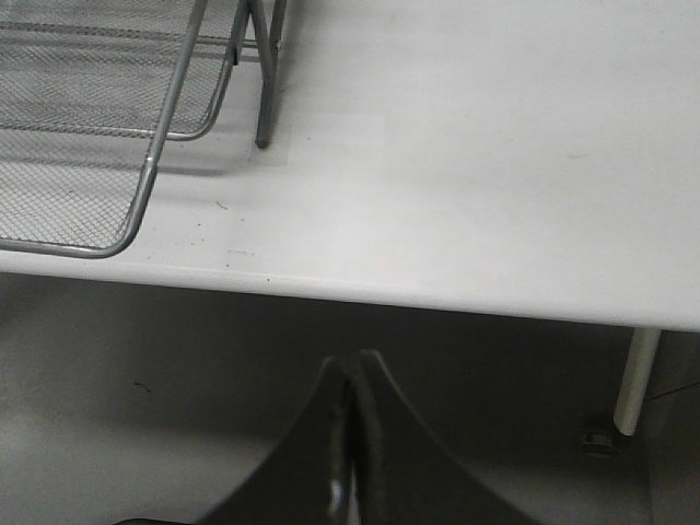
Estimate the true distance between the spot at (112,174) and the spot at (477,276). [mm] Reply in plain English. -> 289mm
Work out how far the spot at (581,107) is from the camera's viewpoint. [mm] Reply in plain English. -> Maybe 432mm.
Calculate the distance from the spot at (532,452) to the spot at (581,107). [mm] Reply in plain English. -> Roughly 798mm in a straight line.
Depth of the spot at (462,23) from the viewer (mm)? Reply in plain English. -> Approximately 473mm.
